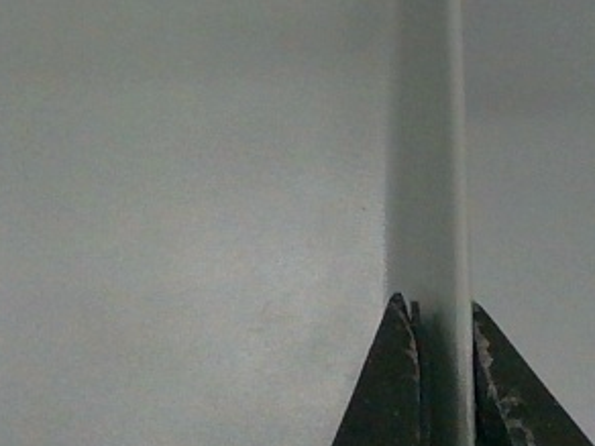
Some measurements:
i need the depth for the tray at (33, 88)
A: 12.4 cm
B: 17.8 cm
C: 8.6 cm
A
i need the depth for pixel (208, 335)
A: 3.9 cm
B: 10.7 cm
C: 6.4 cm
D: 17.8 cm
B
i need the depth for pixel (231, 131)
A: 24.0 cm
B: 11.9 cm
B
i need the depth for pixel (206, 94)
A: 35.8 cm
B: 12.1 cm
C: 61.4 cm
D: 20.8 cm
B
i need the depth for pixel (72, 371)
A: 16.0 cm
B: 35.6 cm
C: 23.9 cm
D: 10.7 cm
D
